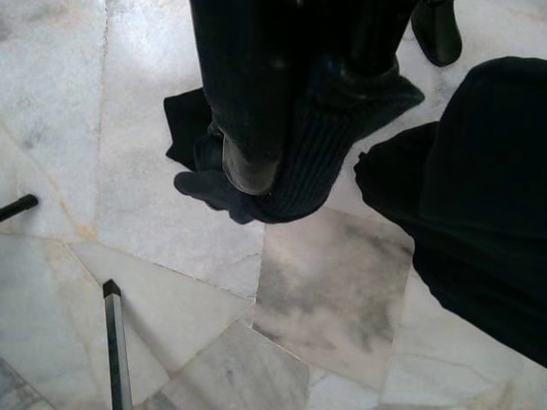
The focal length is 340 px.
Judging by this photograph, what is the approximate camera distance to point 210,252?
657mm

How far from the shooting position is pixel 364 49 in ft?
0.23

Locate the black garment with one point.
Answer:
[333, 145]

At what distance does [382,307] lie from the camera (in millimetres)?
704

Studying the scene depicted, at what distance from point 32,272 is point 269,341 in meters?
0.48

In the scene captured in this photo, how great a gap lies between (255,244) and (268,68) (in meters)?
0.59

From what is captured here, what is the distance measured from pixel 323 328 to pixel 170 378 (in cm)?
33.4

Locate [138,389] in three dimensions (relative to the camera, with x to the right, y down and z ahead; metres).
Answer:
(-0.277, 0.372, 0.706)

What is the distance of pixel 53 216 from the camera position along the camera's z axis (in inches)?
24.75

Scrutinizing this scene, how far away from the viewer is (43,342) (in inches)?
26.48

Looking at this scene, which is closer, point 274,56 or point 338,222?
point 274,56

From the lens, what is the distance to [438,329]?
725 mm

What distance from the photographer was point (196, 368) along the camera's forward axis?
27.73 inches

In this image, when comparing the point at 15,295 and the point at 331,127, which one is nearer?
the point at 331,127

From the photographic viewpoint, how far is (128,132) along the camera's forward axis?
611 millimetres

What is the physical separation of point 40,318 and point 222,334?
0.35m

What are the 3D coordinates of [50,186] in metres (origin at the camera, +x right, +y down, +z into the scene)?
(-0.403, -0.045, 0.619)
